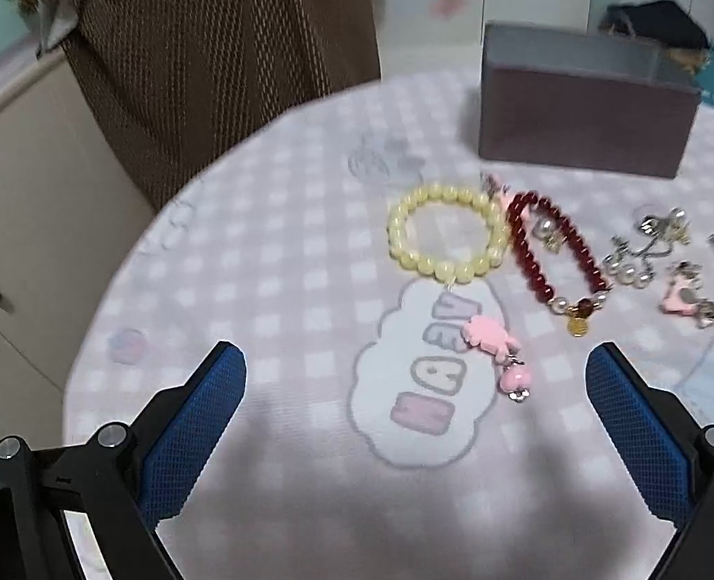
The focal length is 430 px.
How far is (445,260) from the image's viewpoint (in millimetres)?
208

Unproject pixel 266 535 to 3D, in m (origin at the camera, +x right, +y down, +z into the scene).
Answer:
(-0.036, 0.091, 0.136)

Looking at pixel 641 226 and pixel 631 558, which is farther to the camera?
pixel 641 226

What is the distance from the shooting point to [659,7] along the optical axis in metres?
0.83

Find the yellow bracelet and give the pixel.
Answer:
(447, 234)

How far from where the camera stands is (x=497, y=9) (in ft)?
3.56

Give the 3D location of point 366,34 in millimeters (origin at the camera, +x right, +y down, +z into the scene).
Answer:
(6, -563, 829)

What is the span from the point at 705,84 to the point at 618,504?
1338 millimetres

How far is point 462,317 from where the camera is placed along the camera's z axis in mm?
186

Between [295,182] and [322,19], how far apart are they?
0.52m

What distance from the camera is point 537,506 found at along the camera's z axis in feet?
0.42

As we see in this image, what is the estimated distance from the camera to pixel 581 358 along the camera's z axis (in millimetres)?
161

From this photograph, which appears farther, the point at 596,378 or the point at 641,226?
the point at 641,226

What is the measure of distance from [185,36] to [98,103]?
0.26 metres

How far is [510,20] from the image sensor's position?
110.8 cm

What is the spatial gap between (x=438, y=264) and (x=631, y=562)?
0.16m

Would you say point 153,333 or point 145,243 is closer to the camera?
point 153,333

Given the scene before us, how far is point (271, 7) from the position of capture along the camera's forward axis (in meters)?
0.51
